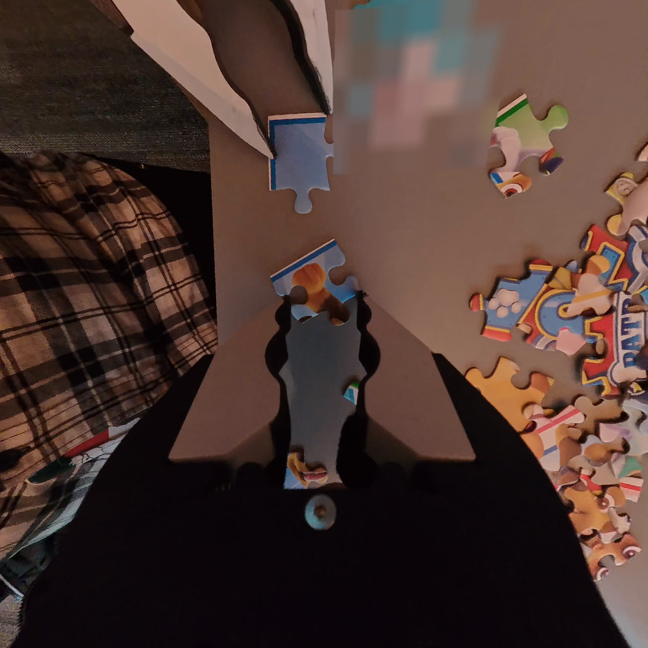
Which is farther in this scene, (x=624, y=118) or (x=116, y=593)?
(x=624, y=118)

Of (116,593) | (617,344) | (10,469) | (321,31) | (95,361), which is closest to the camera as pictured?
(116,593)

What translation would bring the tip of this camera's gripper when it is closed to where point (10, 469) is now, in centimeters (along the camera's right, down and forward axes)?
(-19.2, 10.4, 1.4)

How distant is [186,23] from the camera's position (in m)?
0.099

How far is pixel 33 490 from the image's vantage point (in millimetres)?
181

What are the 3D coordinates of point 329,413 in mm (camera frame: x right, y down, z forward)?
(4, 54, 165)

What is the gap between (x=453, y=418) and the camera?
72 mm

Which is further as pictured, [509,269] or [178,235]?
[178,235]

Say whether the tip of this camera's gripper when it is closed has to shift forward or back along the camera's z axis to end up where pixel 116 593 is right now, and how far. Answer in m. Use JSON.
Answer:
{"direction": "back", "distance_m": 0.112}

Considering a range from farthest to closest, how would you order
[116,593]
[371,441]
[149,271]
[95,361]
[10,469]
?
[149,271] → [95,361] → [10,469] → [371,441] → [116,593]

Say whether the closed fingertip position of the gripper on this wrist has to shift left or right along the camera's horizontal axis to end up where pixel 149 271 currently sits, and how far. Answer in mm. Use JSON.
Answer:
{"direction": "left", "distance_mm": 169}

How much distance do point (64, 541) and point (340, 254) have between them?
141mm

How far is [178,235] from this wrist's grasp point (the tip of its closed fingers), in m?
0.203

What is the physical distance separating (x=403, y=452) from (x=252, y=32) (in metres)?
0.205

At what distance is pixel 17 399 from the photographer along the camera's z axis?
0.171 metres

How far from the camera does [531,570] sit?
4.3cm

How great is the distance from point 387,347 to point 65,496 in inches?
10.55

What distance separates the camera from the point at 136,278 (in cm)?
26.2

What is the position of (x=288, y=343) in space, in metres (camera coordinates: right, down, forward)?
(-0.021, 0.012, 0.161)

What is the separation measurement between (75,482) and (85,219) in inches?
8.83

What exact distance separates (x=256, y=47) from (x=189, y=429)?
186mm

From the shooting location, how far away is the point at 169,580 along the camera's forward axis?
4.1 cm

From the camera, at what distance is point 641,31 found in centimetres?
12.9

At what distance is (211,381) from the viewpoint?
0.268 feet

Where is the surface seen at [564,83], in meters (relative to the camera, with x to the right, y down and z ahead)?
(0.119, -0.119, 0.134)

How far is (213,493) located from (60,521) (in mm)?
270
